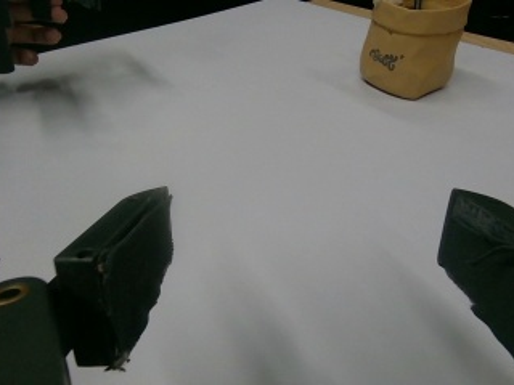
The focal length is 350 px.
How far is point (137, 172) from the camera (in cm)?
26.6
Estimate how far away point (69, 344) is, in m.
0.068
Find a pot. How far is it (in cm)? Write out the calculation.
Pixel: (413, 47)
Endpoints: (368, 33), (454, 53)
Size in pixels = sqrt((454 - 368)^2 + (53 - 33)^2) = 88 px
Physical size ≈ 7.6 cm
Distance = focal length * physical size / size in pixels = 350 * 7.6 / 88 = 30.2 cm
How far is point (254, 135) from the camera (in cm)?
29.3
